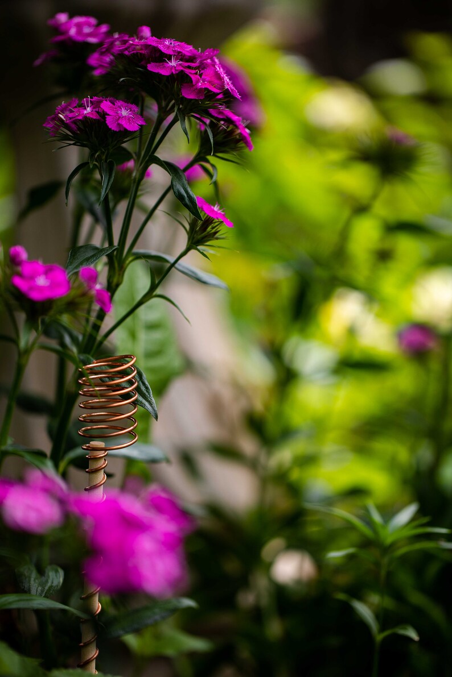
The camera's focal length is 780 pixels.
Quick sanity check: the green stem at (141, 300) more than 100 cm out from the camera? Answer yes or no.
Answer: No.
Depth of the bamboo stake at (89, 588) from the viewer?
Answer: Close to 39.1 cm.
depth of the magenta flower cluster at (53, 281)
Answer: 37.1 cm.
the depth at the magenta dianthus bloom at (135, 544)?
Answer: Looks like 33.7 cm.
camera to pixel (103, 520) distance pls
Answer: It's 34.2 cm away.
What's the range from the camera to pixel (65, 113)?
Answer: About 38.4 cm.
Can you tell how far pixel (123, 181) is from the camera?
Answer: Estimated at 45.0 cm.
